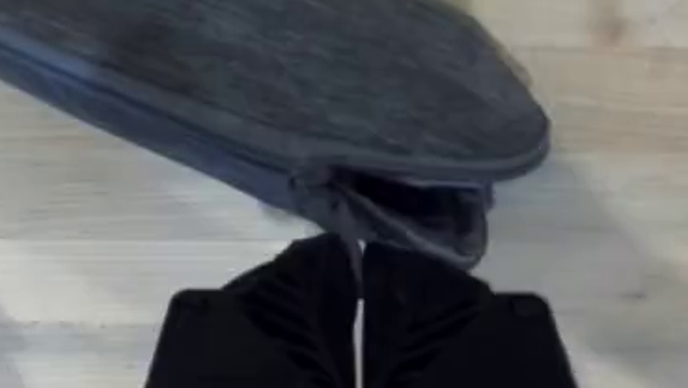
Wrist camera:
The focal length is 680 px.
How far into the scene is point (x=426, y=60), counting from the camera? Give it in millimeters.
roughly 215 mm
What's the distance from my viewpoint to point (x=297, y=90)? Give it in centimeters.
roughly 19.5 cm
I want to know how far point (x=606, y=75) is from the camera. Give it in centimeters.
roughly 27.7 cm
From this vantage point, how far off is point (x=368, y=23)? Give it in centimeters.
roughly 21.6 cm
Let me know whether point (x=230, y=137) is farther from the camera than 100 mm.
yes
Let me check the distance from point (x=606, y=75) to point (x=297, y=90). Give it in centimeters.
roughly 14.7 cm
